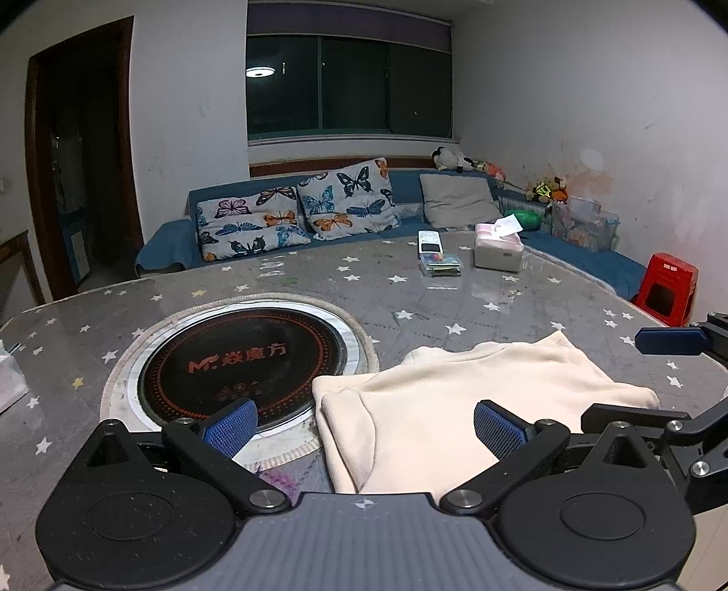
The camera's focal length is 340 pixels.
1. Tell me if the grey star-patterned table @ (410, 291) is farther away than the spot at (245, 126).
no
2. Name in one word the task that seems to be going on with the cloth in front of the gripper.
Folding
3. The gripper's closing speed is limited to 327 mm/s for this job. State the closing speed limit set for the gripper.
The gripper's closing speed limit is 327 mm/s.
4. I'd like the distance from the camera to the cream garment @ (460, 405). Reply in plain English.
Roughly 24.8 centimeters from the viewpoint.
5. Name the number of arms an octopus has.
Eight arms
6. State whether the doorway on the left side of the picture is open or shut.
The doorway is open.
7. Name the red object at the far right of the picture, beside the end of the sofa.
A red plastic stool
